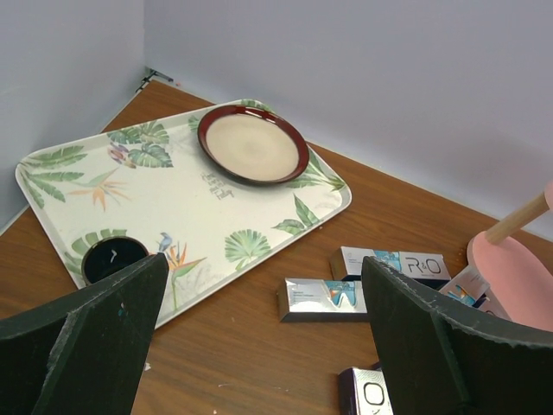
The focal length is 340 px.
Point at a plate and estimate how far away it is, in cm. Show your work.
Position in the image: (254, 144)
Opposite edges: (199, 126), (308, 163)
Size in the image = sqrt((308 - 199)^2 + (163 - 126)^2) = 115 px
Physical size ≈ 20.2 cm
Depth = focal length * physical size / size in the image = 340 * 20.2 / 115 = 59.7 cm
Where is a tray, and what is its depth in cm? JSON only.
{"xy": [141, 181], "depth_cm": 49.9}
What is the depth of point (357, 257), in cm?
50.0
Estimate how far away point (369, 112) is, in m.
0.666
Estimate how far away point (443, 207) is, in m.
0.705
